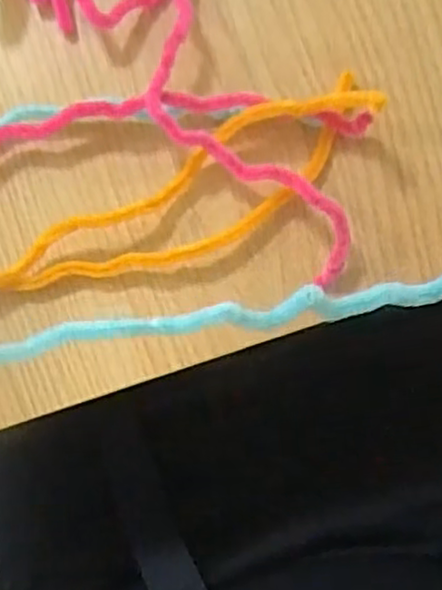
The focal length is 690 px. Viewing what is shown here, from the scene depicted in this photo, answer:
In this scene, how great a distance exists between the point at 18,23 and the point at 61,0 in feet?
0.076

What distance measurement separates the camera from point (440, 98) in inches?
12.52

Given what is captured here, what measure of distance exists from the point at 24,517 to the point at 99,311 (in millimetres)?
228

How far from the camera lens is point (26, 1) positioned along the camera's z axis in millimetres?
329

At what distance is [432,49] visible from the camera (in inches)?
12.60

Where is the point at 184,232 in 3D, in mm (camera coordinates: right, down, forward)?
(-17, -27, 317)

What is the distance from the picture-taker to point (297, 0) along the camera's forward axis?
1.064ft

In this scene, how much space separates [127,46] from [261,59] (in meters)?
0.060

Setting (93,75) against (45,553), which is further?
(45,553)

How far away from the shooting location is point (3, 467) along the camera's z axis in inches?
19.04

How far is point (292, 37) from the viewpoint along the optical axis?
0.323 metres

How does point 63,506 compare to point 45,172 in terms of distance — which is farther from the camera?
point 63,506

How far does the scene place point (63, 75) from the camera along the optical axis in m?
0.328

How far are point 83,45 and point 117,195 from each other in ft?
0.227

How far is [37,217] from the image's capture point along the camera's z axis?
1.056ft

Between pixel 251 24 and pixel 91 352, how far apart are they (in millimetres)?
161

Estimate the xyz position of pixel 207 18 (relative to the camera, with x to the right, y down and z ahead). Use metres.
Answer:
(-0.007, -0.120, 0.327)

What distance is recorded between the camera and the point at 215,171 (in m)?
0.317

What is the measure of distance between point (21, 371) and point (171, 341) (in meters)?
0.073

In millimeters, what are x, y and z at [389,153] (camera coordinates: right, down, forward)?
(72, -59, 316)
